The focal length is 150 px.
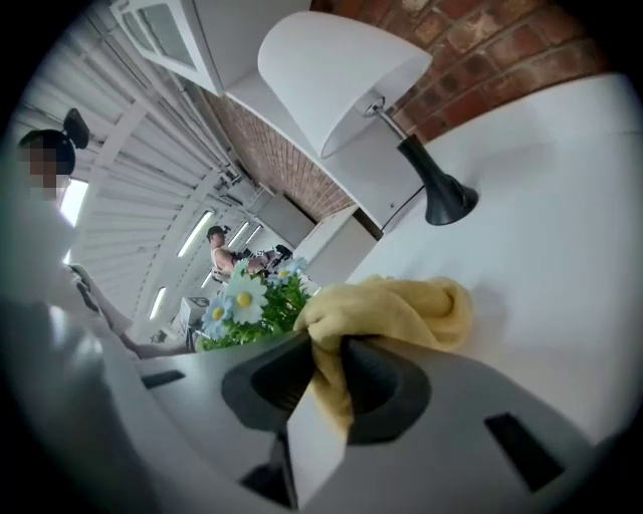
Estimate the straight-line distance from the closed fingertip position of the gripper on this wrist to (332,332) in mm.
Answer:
21

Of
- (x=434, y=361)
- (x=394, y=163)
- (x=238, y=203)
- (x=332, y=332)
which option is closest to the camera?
(x=434, y=361)

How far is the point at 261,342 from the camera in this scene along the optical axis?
0.073 m

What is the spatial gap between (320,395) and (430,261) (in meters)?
0.200

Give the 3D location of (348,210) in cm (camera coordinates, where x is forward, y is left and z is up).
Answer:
(100.8, -14.4, 30.2)

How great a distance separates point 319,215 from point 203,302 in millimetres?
1806

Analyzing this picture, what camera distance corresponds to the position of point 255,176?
265.9cm

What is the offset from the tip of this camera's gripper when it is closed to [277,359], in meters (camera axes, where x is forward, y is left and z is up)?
(-0.045, 0.016, 0.003)

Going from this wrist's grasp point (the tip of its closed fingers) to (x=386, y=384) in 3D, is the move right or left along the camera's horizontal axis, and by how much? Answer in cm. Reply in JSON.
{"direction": "right", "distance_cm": 3.5}

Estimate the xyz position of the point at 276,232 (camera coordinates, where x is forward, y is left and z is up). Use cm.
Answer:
(228.0, 77.9, 34.3)

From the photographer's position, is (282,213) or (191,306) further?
(282,213)

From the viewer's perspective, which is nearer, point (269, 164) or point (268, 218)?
point (269, 164)

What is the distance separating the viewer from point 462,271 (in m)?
0.136

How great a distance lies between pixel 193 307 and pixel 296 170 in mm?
1279

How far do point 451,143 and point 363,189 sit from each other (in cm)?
23.0

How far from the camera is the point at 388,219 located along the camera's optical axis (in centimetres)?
31.9

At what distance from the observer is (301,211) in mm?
2438

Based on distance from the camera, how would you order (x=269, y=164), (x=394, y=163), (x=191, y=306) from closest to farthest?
(x=191, y=306) → (x=394, y=163) → (x=269, y=164)

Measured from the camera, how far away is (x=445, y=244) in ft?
0.591

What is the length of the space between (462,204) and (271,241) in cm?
386.0

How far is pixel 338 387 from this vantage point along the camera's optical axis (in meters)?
0.088

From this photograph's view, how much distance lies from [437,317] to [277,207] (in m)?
2.490

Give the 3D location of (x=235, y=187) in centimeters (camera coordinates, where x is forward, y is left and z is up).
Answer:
(305.5, 212.5, 156.7)

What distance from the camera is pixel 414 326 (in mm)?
92

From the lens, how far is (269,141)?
1.010 meters

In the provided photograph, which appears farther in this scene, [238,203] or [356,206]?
[238,203]

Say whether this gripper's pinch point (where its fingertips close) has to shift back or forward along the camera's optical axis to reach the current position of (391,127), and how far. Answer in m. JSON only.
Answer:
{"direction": "forward", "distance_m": 0.063}
